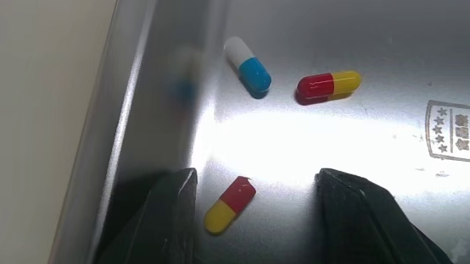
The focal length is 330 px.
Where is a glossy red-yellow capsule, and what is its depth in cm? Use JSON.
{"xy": [320, 85], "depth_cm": 10.5}
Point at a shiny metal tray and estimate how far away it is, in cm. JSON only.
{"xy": [318, 8], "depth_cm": 11.9}
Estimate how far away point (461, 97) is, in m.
0.11
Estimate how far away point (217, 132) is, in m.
0.11
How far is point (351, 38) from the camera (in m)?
0.12
